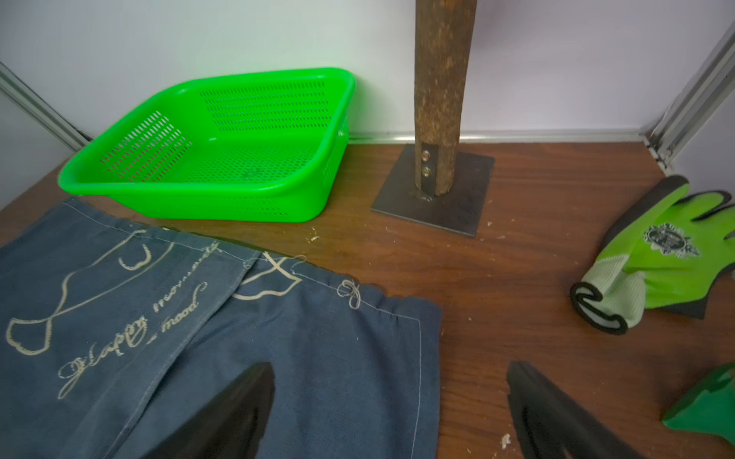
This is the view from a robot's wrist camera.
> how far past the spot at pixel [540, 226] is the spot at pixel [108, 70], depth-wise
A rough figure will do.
Around 16 centimeters, I think.
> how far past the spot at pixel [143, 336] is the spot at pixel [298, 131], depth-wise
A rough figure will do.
Around 18 centimeters, I think.
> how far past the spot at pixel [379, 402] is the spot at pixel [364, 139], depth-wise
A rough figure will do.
Around 25 centimeters, I think.
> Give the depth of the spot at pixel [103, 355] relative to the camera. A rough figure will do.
The camera is 30 centimeters from the spot at pixel [103, 355].
